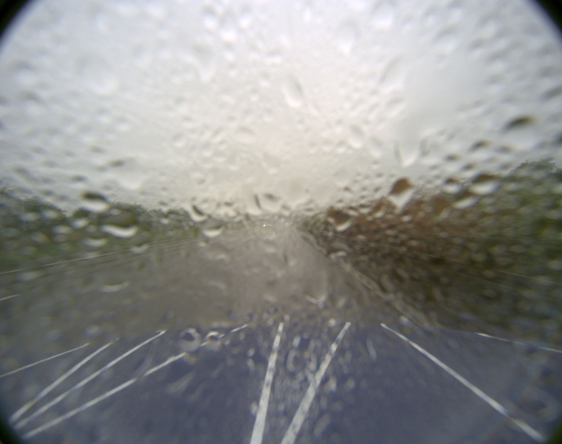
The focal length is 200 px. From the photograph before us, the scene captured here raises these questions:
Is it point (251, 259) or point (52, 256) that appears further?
point (52, 256)

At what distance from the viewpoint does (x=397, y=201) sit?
6883 mm

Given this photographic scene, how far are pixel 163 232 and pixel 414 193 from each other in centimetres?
3146

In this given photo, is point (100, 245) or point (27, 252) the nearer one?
point (27, 252)

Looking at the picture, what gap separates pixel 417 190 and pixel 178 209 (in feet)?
129

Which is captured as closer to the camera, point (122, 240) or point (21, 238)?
point (21, 238)

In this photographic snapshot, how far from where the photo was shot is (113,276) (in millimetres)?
6650

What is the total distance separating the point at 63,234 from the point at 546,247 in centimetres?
2573

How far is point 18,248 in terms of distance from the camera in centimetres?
1291

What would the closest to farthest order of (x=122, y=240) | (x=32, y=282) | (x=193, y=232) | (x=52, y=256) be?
(x=32, y=282), (x=52, y=256), (x=122, y=240), (x=193, y=232)

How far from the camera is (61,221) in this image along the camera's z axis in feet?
55.2

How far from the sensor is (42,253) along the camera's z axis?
13397mm

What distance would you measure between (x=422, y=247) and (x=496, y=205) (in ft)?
4.72

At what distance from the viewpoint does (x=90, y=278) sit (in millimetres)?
6562

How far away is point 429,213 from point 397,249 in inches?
71.1

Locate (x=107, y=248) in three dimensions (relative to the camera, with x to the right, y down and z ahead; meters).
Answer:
(-13.83, 1.91, 15.64)

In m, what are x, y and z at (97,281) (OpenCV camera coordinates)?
(-5.74, 1.77, 6.15)

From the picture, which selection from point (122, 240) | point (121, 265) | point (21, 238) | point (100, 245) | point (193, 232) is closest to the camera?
point (121, 265)

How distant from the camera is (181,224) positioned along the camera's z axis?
121 feet

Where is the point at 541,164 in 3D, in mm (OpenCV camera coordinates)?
(28304, -6579, 21572)

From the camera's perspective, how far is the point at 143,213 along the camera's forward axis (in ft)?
91.2

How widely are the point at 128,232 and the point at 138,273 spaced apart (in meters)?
19.1

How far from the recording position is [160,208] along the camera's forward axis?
32.6m
